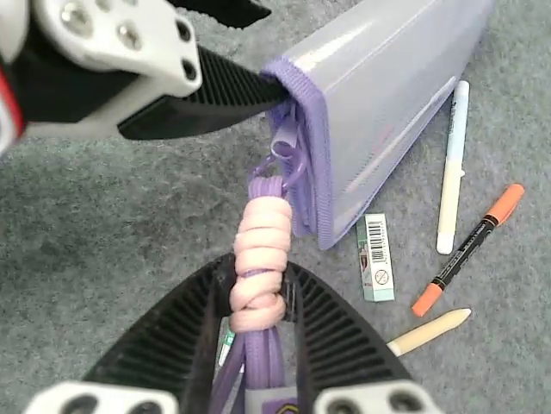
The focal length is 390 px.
Q1. I'd like the distance from the camera to the spot at (522, 19). Roughly is fine.
A1. roughly 36 cm

Q2. Distance from camera to the spot at (253, 389): does it exceed 19 cm? Write 1 for yes and 0 for no.
A2. 0

Q3. In three-dimensional space, how far apart are the spot at (253, 389) and the spot at (75, 95)? Roughly is fine.
A3. roughly 9 cm

Q4. checking depth order, the spot at (177, 199) or the spot at (271, 90) nearer the camera?
A4. the spot at (271, 90)

Q5. How far is the spot at (58, 172) from me, looking through this camera? Roughly is fine.
A5. roughly 23 cm

Q6. Where along the depth axis is the spot at (345, 329), counting from the camera? Roughly is fine.
A6. roughly 10 cm

Q7. Q: distance between the spot at (522, 19) and the spot at (345, 329)? Roughly is fine.
A7. roughly 39 cm

Q8. How far would I have to move to get from the spot at (177, 199) to the spot at (58, 172) in a straight line? Roughly is fine.
A8. roughly 7 cm

